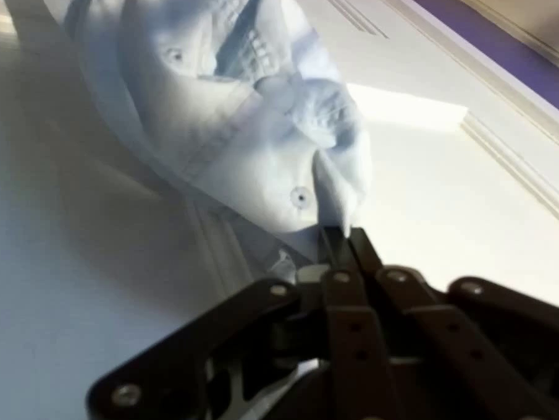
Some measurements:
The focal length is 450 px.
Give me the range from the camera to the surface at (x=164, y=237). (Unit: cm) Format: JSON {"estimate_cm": 23.4}
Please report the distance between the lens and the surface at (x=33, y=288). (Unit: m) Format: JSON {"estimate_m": 0.188}
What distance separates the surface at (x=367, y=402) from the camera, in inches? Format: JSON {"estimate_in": 2.9}
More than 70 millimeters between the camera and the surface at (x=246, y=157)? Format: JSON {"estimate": true}
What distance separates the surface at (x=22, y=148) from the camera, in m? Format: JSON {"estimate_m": 0.243}
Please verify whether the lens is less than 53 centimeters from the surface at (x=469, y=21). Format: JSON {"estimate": false}
